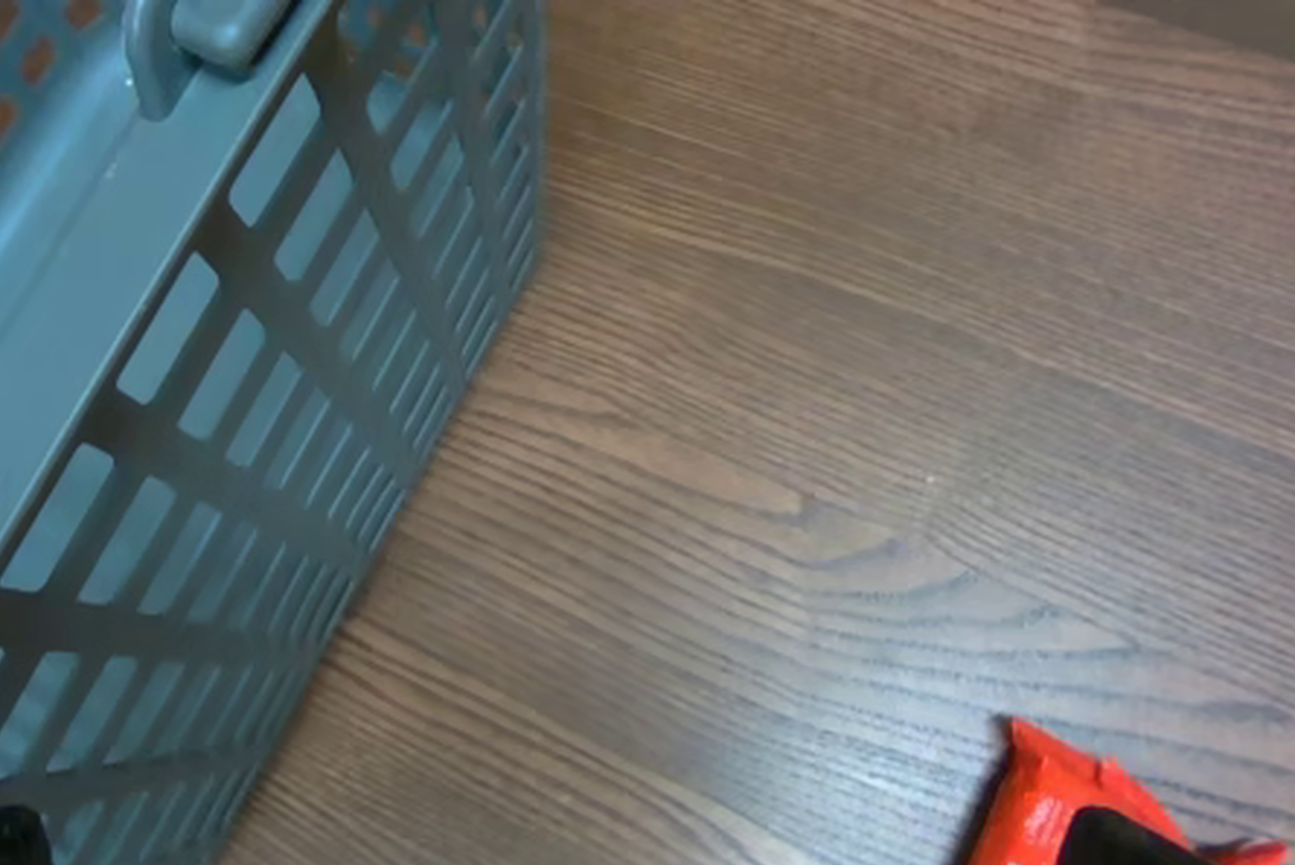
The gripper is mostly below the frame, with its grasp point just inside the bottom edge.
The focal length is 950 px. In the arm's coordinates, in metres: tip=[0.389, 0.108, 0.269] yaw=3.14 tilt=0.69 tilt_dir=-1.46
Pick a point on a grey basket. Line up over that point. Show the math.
Grey basket: pixel (65, 286)
Going straight down, the gripper lands at: (605, 779)
Offset right in the picture ≈ -0.059 m
Offset up in the picture ≈ 0.067 m
Picture right, in the arm's axes = (cos(yaw), sin(yaw)) = (cos(3.14), sin(3.14)) = (-1.000, 0.002)
Picture up, in the arm's axes = (-sin(yaw), cos(yaw)) = (-0.002, -1.000)
Move = offset right × picture right + offset up × picture up = -0.059 × (-1.000, 0.002) + 0.067 × (-0.002, -1.000) = (0.059, -0.067) m
Target = tip + move = (0.389, 0.108) + (0.059, -0.067) = (0.448, 0.041) m
Distance to move = √(0.059² + (-0.067)²) = 0.089 m
Lined up before moving (within 0.02 m)? 0.089 ≥ 0.02, so no
